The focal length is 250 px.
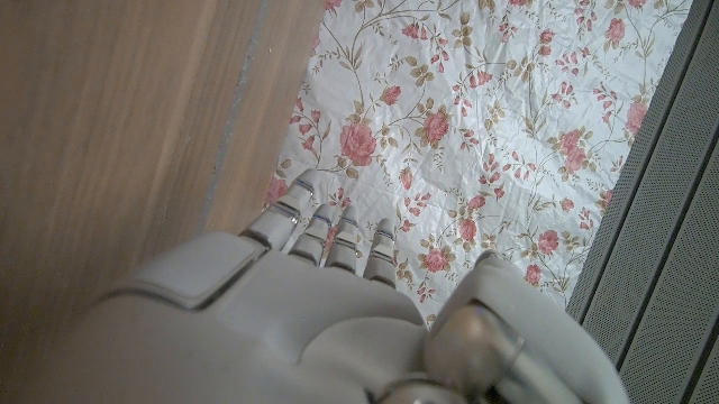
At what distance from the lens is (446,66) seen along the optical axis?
54.5cm

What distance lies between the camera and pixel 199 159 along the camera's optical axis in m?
0.212

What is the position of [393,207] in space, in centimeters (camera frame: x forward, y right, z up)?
(55.9, 6.7, 0.8)

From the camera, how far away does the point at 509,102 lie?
1.901 feet

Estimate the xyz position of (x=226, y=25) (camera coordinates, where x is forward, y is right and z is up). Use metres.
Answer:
(0.190, -0.105, 0.130)

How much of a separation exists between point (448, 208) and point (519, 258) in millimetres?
233

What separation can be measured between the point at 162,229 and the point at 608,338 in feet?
5.654

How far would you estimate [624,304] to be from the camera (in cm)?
117.4

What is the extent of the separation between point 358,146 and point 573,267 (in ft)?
2.100

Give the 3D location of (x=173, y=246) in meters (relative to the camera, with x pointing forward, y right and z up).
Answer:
(0.217, -0.166, -0.029)

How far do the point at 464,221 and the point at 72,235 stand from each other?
61.3 centimetres

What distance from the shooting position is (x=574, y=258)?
2.161 ft

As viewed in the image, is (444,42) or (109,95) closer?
(109,95)

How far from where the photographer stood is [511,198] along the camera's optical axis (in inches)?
23.77

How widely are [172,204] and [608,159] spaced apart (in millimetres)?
899

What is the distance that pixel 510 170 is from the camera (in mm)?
593

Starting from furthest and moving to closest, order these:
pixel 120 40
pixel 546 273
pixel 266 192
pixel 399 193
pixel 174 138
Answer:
pixel 546 273 > pixel 399 193 > pixel 266 192 > pixel 174 138 > pixel 120 40

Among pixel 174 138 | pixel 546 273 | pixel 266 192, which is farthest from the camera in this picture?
pixel 546 273

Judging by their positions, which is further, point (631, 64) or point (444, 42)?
point (631, 64)

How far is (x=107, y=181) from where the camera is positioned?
0.131 metres

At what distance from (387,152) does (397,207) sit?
11.5cm

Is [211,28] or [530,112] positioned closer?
[211,28]

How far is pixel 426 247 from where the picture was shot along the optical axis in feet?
1.922
